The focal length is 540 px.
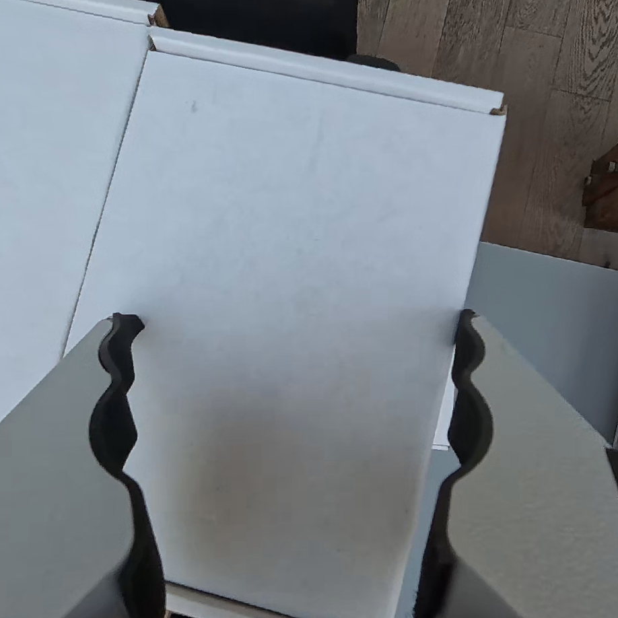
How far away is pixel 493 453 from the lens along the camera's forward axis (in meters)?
0.086

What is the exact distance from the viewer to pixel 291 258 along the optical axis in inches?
5.93

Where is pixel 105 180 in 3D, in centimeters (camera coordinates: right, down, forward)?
(-5.9, -3.6, 15.9)

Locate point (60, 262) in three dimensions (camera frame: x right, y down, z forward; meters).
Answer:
(-0.071, -0.012, 0.155)

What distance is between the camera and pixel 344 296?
148 millimetres

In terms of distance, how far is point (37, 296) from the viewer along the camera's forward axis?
0.502 ft

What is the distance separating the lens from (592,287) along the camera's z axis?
0.753 meters

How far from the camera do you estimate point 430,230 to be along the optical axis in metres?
0.150

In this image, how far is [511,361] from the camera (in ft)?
0.360

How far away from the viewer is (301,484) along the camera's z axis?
13.9 cm

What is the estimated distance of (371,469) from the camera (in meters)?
0.138
